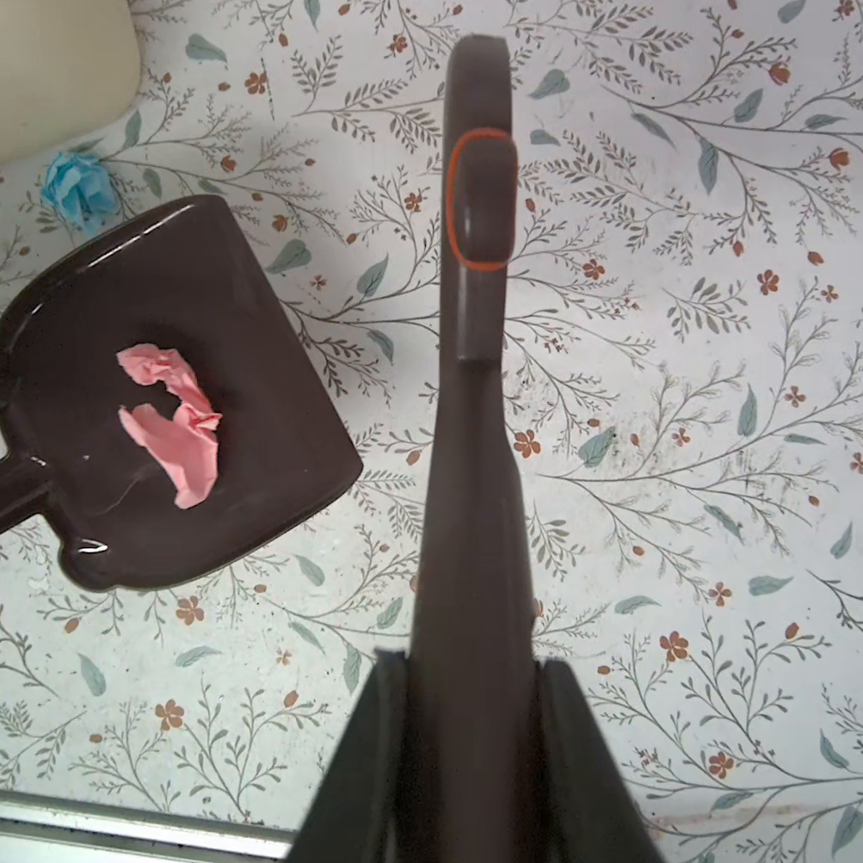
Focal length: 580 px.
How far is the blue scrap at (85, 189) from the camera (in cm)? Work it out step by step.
Actual size ≈ 4.4 cm
Opposite edges: (60, 218), (106, 168)
Size in the image = sqrt((106 - 60)^2 + (218 - 168)^2) = 68 px
Distance = focal length * actual size / size in the image = 580 * 4.4 / 68 = 37.5 cm
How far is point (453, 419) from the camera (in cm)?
13.2
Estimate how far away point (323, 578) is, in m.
0.393
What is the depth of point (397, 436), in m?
0.404
